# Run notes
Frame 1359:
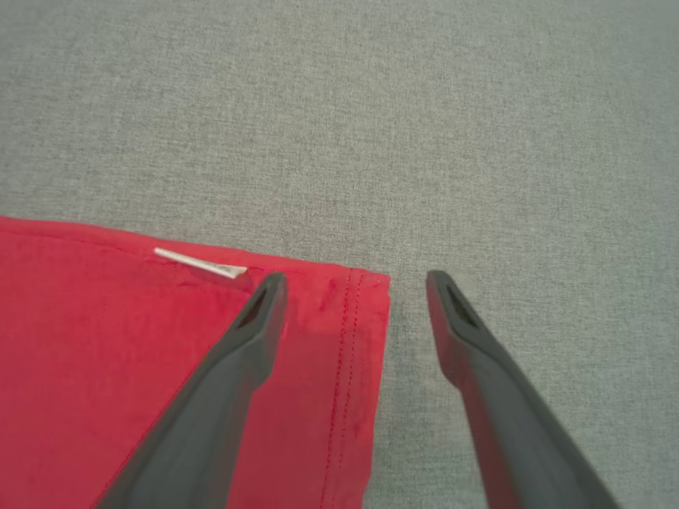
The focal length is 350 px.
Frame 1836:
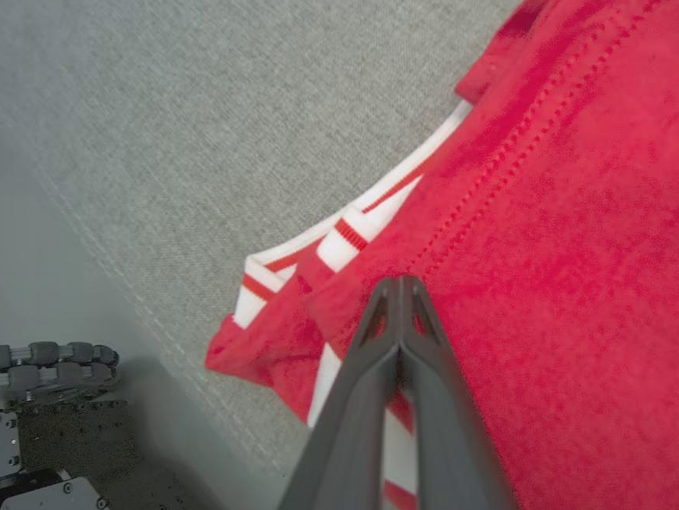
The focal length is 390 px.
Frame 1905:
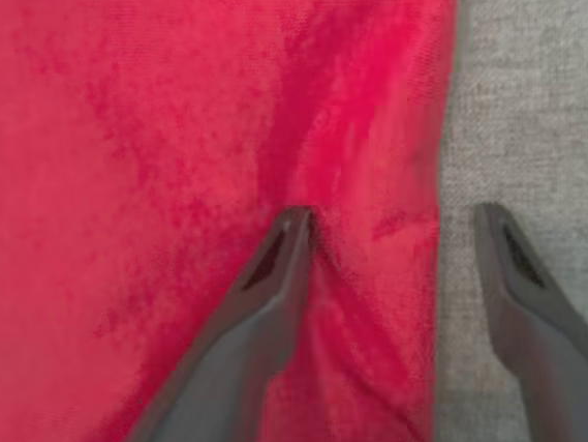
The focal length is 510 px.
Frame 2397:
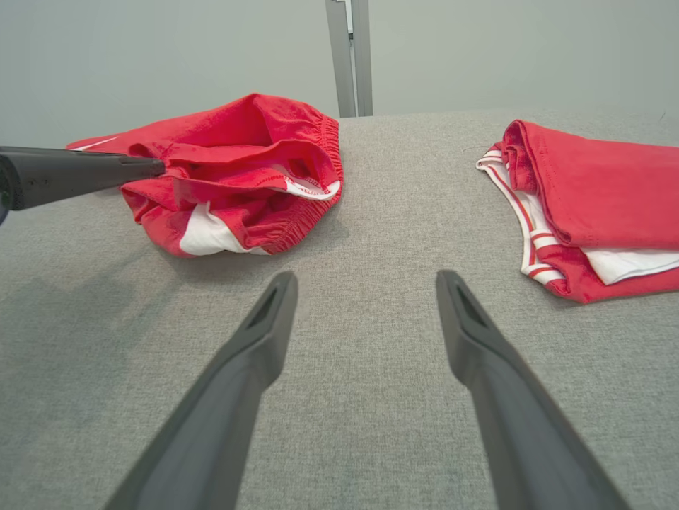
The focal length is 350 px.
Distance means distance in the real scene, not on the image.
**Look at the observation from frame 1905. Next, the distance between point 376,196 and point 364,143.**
Roughly 0.010 metres

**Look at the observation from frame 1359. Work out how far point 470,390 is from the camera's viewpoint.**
Roughly 0.078 metres

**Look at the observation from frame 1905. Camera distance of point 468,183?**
Roughly 0.090 metres

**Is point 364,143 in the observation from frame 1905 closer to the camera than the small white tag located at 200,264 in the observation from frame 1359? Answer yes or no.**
Yes

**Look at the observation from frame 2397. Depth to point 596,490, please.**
Roughly 0.050 metres

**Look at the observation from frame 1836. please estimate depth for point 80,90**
Roughly 0.162 metres

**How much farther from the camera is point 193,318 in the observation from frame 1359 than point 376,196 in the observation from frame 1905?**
0.055 metres

